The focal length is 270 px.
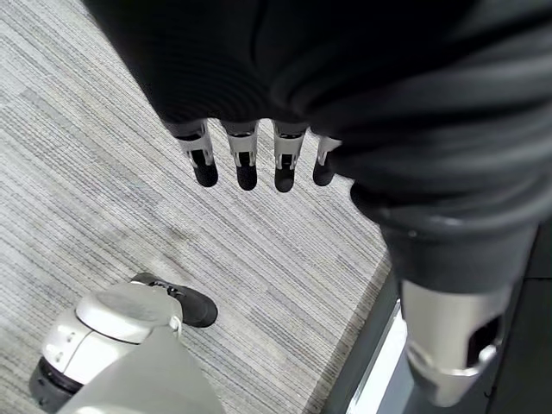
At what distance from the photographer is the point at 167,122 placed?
100 millimetres

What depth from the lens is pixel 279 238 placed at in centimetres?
66.0

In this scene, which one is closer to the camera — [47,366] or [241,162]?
[241,162]

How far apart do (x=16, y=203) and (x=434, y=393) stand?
0.667m

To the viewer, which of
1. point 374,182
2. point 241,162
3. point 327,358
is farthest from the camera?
point 327,358

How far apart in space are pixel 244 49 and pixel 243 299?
1.945ft

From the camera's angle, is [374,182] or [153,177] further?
[153,177]

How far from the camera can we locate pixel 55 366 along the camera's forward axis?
0.701 feet

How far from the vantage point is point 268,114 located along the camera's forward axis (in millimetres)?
87

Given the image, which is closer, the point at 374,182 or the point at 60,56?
the point at 374,182

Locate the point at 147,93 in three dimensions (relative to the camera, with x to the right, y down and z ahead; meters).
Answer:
(-0.041, -0.039, 0.081)

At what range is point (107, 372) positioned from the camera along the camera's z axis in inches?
6.76

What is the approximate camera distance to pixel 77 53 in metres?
0.557

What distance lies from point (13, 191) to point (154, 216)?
239 mm

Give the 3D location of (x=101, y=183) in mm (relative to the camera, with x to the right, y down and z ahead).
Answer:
(-360, -79, 538)

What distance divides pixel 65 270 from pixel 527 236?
2.085 ft

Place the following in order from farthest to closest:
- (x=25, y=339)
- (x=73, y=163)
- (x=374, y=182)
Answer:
1. (x=73, y=163)
2. (x=25, y=339)
3. (x=374, y=182)

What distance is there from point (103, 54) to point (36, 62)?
122 mm

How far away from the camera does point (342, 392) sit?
0.564 metres

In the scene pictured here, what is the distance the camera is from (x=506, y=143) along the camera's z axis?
4.7 centimetres

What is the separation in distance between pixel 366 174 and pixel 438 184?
0.015 m

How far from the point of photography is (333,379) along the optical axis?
65.1cm

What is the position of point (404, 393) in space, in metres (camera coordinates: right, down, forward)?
(0.249, 0.348, 0.547)
